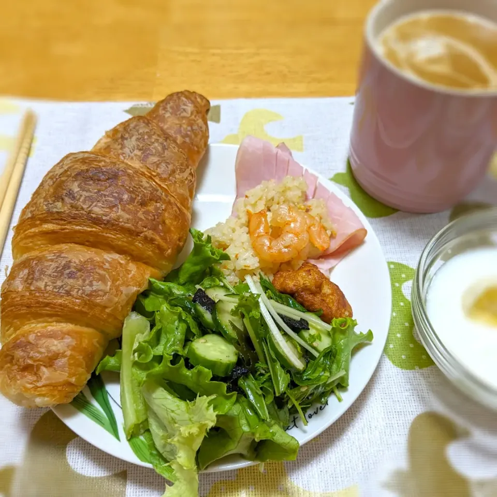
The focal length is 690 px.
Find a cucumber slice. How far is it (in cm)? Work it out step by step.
Position in the image: (213, 354)
Edge pixels: (189, 345), (236, 363)
Size in pixels = sqrt((236 - 189)^2 + (363 - 345)^2) = 50 px
Real size: about 2.6 cm
Distance from the camera = focal length * real size / size in pixels = 690 * 2.6 / 50 = 35.9 cm
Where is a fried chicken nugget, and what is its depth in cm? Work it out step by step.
Position in the image: (313, 291)
Edge pixels: (278, 272), (351, 314)
Size in pixels = sqrt((351 - 278)^2 + (314 - 272)^2) = 84 px
Real size: about 4.8 cm
Distance from the camera = focal length * real size / size in pixels = 690 * 4.8 / 84 = 39.4 cm
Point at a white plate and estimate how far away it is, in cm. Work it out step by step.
Position in the image: (348, 276)
Edge pixels: (92, 444), (374, 237)
Size in pixels = sqrt((374 - 92)^2 + (444 - 237)^2) = 350 px
Real size: about 20.2 cm
Distance from the camera = focal length * real size / size in pixels = 690 * 20.2 / 350 = 39.8 cm
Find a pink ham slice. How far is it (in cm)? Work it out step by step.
Position in the image: (284, 165)
Edge pixels: (242, 142), (357, 246)
Size in pixels = sqrt((357 - 242)^2 + (246 - 142)^2) = 155 px
Real size: about 9.9 cm
Distance from the camera = focal length * real size / size in pixels = 690 * 9.9 / 155 = 44.1 cm
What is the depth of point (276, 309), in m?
0.386
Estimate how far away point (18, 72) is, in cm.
54.8
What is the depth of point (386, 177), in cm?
43.0
